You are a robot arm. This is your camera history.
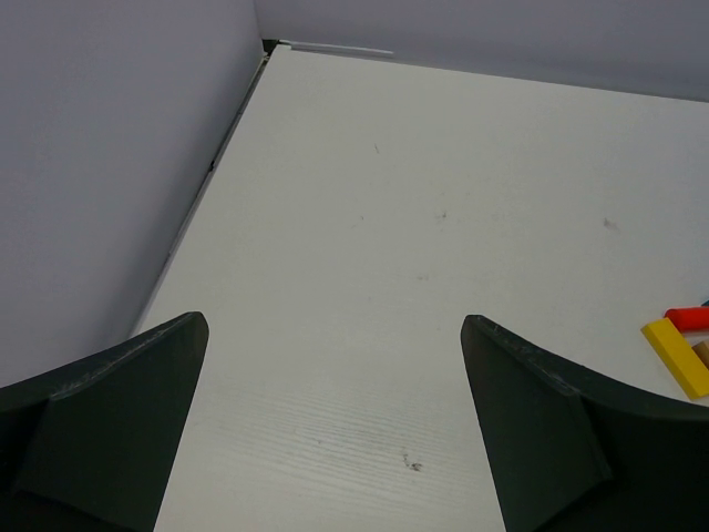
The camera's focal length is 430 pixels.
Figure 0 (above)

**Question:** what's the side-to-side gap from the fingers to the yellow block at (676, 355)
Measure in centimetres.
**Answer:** Right 31.2 centimeters.

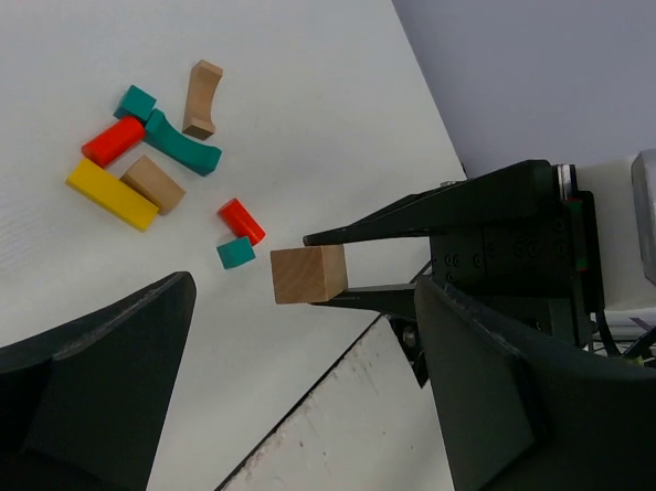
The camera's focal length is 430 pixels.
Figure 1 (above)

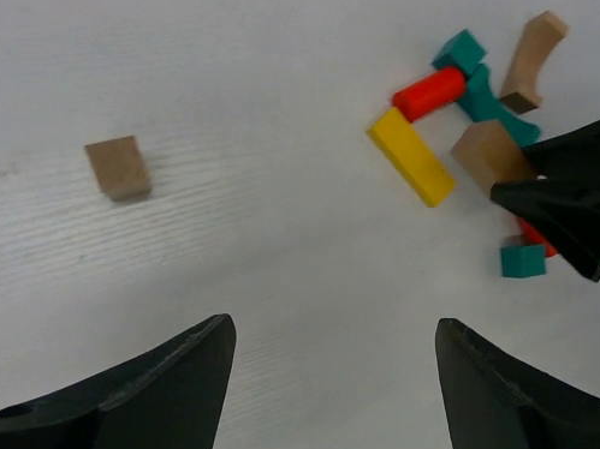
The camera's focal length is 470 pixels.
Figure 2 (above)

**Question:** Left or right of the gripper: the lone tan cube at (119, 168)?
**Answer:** Left.

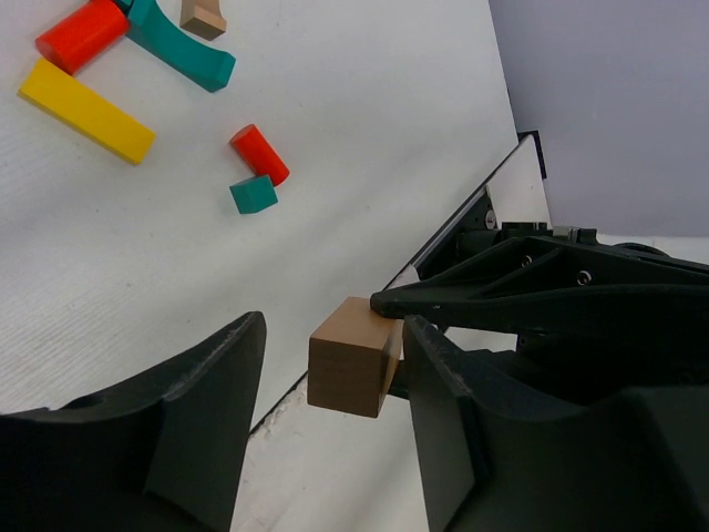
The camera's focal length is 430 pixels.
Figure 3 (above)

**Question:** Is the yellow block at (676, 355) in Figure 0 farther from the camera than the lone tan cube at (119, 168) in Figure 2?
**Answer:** Yes.

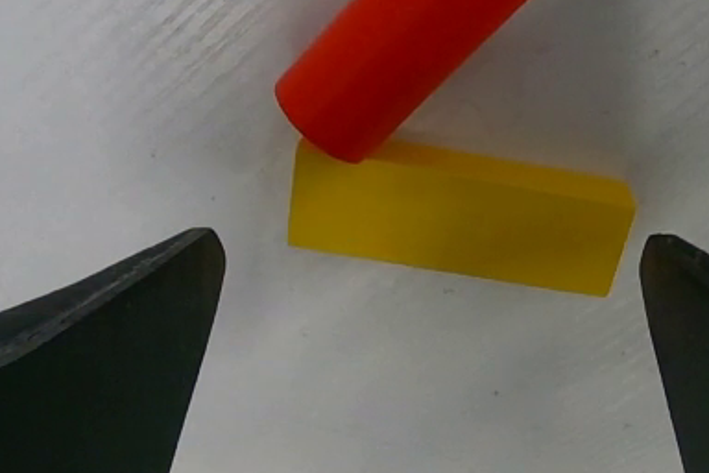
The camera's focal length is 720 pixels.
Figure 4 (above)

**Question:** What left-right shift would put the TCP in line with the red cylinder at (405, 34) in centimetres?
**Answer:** Left 0.4 centimeters.

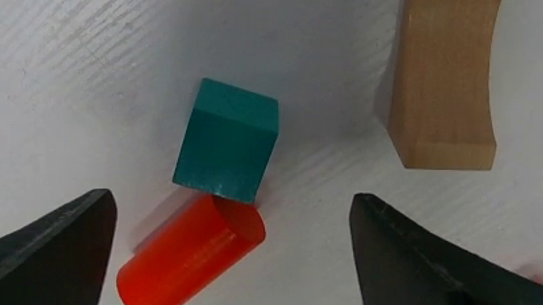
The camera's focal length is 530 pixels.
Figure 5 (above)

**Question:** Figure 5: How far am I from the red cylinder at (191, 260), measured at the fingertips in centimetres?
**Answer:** 2.8 centimeters.

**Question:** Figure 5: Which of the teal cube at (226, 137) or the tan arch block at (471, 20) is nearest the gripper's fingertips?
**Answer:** The teal cube.

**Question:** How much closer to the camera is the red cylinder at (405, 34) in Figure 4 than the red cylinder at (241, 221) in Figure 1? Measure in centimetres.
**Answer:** 30.7 centimeters.

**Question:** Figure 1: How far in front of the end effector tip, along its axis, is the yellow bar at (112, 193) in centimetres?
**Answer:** 17.7 centimeters.

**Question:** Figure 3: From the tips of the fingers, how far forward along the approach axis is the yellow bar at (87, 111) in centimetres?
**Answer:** 16.7 centimeters.

